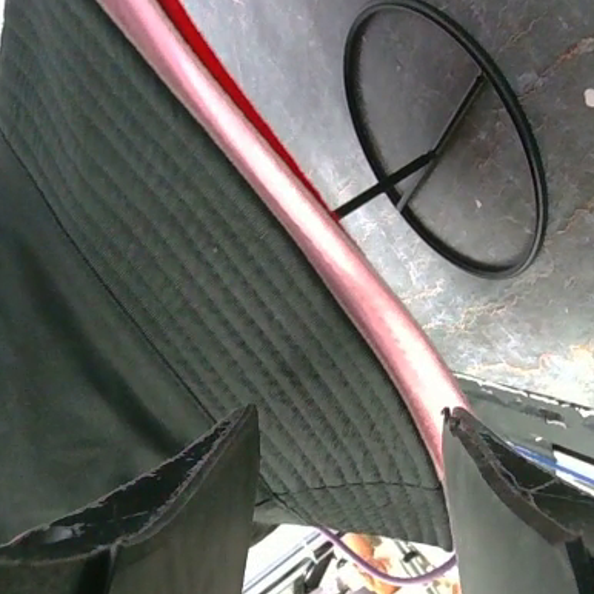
(1) What left-right shift would put the TCP in line with the black brim at (174, 296)?
A: left 5 centimetres
B: right 5 centimetres
Solution: A
(2) How far forward must the end effector still travel before its fingertips draw even with the black brim at (174, 296)?
A: 3 centimetres
B: 2 centimetres
Solution: A
